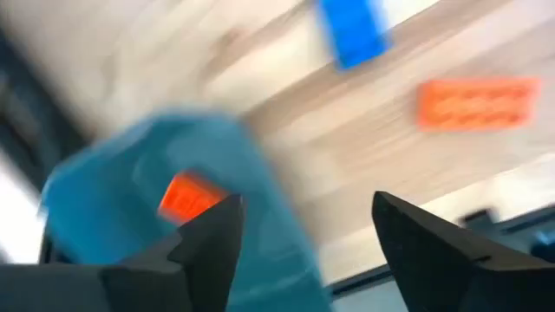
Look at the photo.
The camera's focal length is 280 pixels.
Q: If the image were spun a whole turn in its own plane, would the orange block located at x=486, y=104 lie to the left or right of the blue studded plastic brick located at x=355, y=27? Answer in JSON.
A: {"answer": "right"}
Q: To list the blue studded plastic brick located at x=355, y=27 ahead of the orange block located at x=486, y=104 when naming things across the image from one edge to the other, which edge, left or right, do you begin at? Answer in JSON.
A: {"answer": "left"}
